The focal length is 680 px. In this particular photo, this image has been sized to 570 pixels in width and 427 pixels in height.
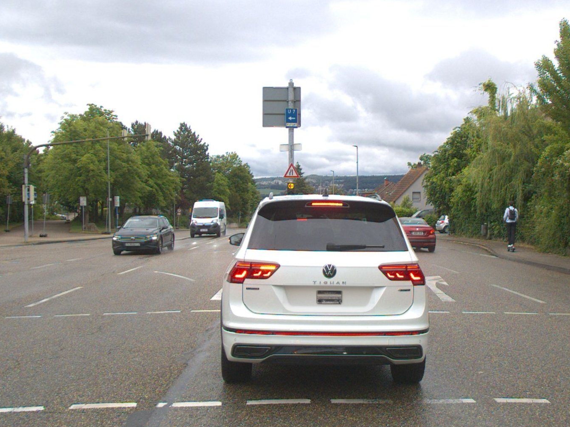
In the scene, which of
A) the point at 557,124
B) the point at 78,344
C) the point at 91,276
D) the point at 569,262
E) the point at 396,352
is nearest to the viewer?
the point at 396,352

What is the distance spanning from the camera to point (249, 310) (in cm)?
541

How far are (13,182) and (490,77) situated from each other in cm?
4403

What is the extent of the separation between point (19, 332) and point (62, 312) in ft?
6.11

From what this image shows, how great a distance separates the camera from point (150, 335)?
28.3 feet

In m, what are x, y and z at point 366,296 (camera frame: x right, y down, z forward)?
(0.64, 0.63, 5.40)

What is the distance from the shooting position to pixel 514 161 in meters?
32.1

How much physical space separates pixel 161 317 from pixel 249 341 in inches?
200

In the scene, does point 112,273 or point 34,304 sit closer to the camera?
point 34,304

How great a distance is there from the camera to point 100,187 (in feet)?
197

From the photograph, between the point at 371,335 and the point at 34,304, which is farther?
the point at 34,304

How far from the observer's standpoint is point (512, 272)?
18060mm

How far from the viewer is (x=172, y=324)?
9.54 m

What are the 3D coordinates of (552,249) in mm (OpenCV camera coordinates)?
(10914, 1406, 27373)

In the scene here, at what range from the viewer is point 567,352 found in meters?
7.58

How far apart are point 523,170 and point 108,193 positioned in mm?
45542

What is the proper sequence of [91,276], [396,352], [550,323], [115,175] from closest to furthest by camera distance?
[396,352] → [550,323] → [91,276] → [115,175]

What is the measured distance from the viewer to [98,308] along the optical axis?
11.4 m

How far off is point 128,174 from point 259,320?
62.2 m

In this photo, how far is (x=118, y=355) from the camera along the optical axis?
24.2 feet

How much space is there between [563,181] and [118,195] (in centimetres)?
5421

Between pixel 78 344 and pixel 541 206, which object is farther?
pixel 541 206

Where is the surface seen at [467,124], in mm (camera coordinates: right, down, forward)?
(10894, -5071, 40086)
